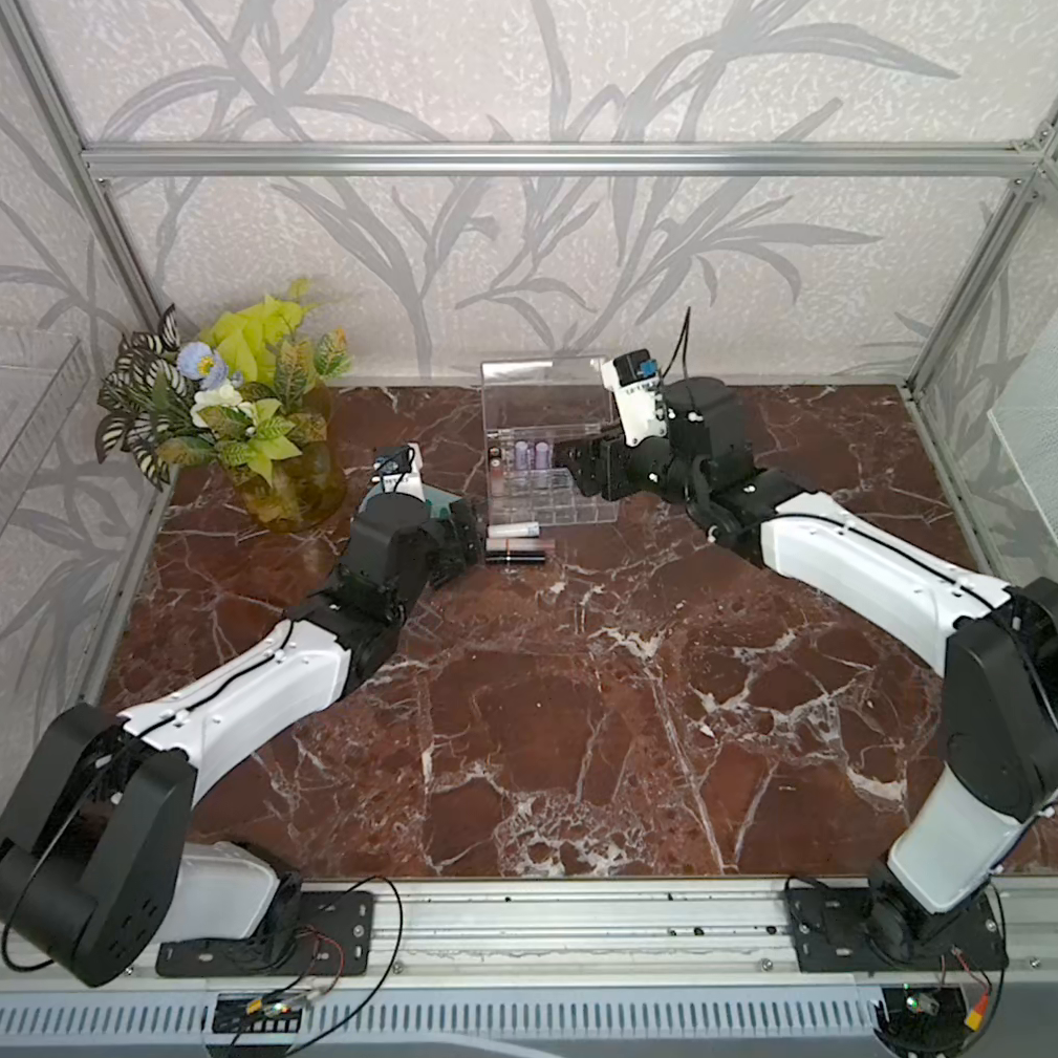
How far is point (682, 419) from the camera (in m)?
0.685
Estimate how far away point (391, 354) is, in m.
1.236
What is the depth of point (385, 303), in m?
1.160
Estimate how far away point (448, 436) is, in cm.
117.0
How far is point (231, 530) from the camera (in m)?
1.059
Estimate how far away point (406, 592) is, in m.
0.706
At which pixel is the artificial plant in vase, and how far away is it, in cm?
(246, 395), 90.5 cm
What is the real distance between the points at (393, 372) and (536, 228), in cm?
35.3
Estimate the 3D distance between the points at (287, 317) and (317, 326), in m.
0.243
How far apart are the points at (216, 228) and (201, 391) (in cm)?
30.2
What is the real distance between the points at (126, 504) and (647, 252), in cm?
82.8
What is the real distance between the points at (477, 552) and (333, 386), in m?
0.519
